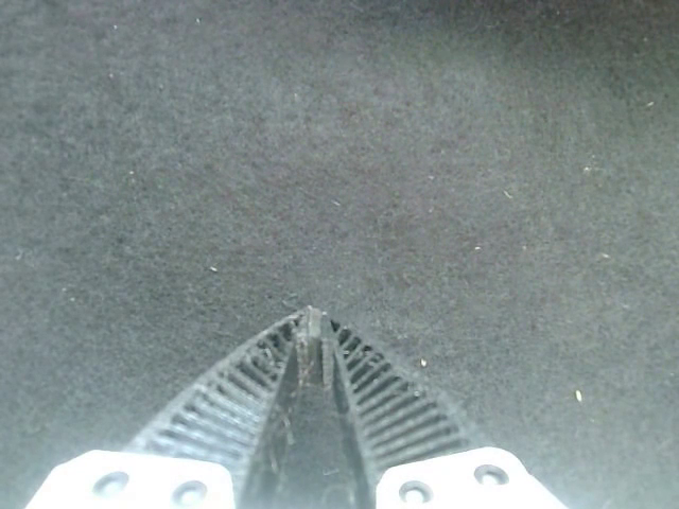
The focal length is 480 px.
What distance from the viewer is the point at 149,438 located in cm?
8.7

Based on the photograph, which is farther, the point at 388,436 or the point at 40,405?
the point at 40,405

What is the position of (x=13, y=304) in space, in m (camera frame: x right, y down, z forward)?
(-0.111, 0.016, 0.156)

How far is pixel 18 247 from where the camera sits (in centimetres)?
15.9

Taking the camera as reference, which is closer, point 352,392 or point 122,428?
point 352,392

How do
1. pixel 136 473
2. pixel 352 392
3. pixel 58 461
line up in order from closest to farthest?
pixel 136 473 → pixel 352 392 → pixel 58 461

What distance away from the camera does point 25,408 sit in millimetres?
150

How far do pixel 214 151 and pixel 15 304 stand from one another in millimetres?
82

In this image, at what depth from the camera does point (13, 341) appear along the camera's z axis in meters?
0.154

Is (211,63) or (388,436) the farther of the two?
(211,63)

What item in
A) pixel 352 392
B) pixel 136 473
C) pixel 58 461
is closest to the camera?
pixel 136 473

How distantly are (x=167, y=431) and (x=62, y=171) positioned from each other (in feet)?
0.377

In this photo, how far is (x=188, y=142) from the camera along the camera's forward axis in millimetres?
161

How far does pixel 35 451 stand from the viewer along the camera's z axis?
0.486 ft

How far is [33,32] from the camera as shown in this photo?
0.172 metres

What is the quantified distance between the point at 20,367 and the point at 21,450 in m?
0.025

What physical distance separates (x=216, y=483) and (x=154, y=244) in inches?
4.07

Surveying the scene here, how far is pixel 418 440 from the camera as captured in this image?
3.46 inches

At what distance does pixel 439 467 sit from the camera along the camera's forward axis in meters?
0.077

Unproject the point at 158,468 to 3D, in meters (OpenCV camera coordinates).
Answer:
(-0.030, 0.033, 0.074)

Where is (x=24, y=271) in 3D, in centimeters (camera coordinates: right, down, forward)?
(-10.8, 0.6, 15.7)

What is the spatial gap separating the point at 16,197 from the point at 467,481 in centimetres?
16.7

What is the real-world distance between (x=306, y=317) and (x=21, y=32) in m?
0.152
